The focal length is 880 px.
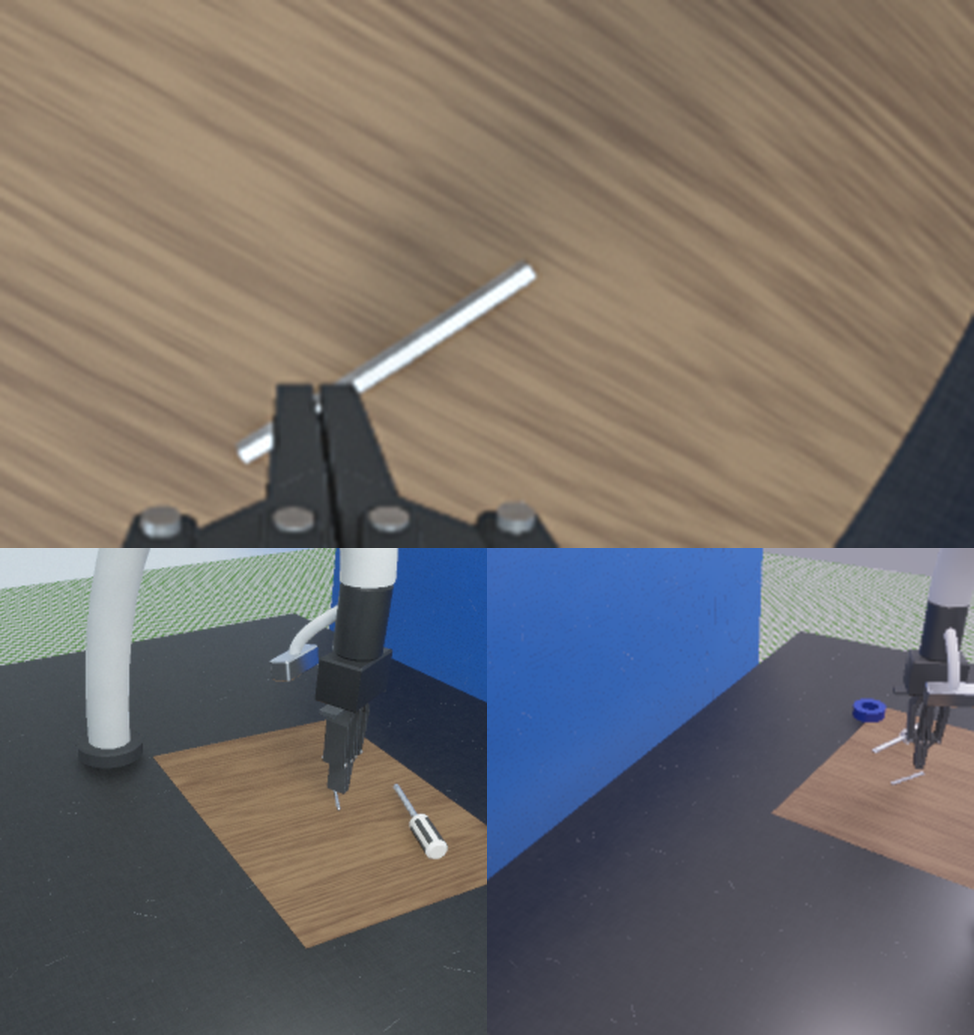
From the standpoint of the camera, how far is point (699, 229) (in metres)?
0.179

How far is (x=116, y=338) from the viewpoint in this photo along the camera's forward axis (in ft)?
0.506

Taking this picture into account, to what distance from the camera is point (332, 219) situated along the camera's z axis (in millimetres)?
159

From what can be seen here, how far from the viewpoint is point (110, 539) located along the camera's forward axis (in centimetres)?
16.3

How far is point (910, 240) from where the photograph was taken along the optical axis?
19.4 centimetres

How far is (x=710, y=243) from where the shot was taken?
180 mm

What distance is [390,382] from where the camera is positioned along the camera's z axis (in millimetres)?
170

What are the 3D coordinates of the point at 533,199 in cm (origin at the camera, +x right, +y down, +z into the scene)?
(0.9, -1.4, 16.8)

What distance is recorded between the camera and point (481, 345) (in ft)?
0.566

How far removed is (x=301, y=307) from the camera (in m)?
0.162
